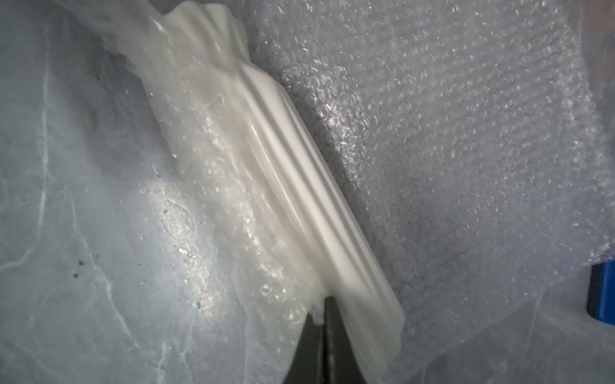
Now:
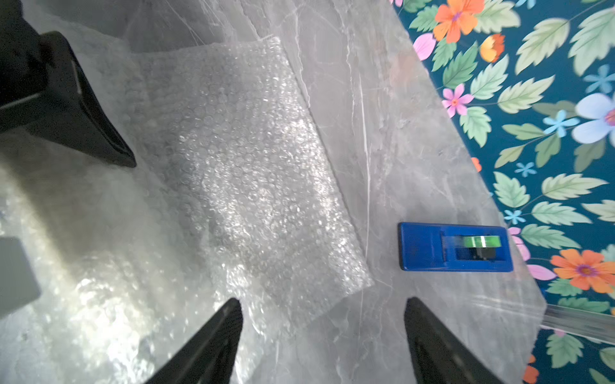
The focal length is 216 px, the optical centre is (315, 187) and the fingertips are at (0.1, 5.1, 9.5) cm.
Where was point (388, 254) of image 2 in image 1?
[573, 291]
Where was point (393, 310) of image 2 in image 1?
[566, 365]
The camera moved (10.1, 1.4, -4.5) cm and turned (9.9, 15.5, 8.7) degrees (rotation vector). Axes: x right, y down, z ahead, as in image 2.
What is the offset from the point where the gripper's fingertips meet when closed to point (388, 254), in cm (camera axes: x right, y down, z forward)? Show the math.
Same point in image 1: (573, 291)
Lens distortion: small
With the camera's turn undone = (573, 291) rotated by (-9.9, -15.5, -8.7) degrees = (488, 278)
Parallax in x = 488 - 388 = 100 px
Pixels from centre = 488 - 315 = 173 px
Depth = (focal length · move right - pixels from centre · move ahead) / parallax = (216 · 10.1 - 173 · (-4.5)) / 100 = (2181.6 - (-778.5)) / 100 = 2960.1 / 100 = 29.6 cm
Right of the camera ≈ 10.0 cm
Down from the camera ≈ 8.6 cm
From the fingertips = (right, down, depth) - fingertips = (10.0, 8.6, 29.6) - (0.1, 5.1, 9.5) = (9.9, 3.5, 20.1) cm
Between the fingers? no
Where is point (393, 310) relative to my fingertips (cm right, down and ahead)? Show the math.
Same point in image 1: (566, 365)
Lens distortion: small
With the camera's turn undone = (566, 365) rotated by (-9.9, -15.5, -8.7) degrees = (502, 346)
Parallax in x = 502 - 393 = 109 px
Pixels from centre = 502 - 315 = 187 px
Depth = (focal length · move right - pixels from centre · move ahead) / parallax = (216 · 10.1 - 187 · (-4.5)) / 109 = (2181.6 - (-841.5)) / 109 = 3023.1 / 109 = 27.7 cm
Right of the camera ≈ 10.0 cm
Down from the camera ≈ 14.7 cm
From the fingertips = (right, down, depth) - fingertips = (10.0, 14.7, 27.7) - (0.1, 5.1, 9.5) = (9.9, 9.6, 18.2) cm
Between the fingers? no
